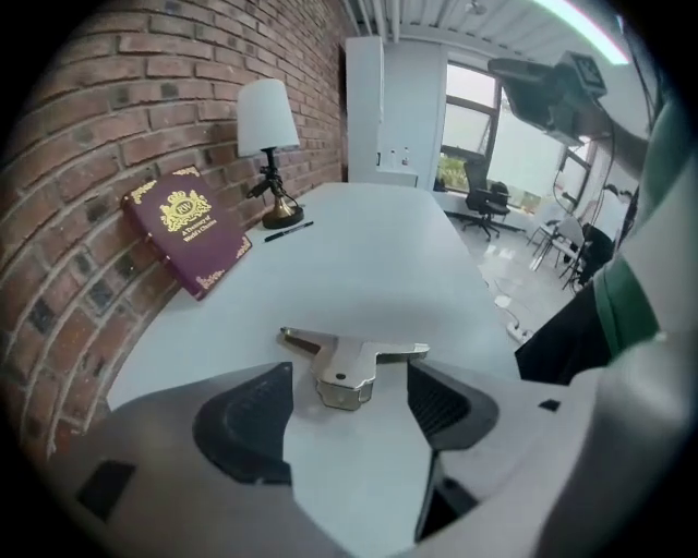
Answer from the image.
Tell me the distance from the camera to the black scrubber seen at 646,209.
The camera can't see the black scrubber from here.

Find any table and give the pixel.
382,262

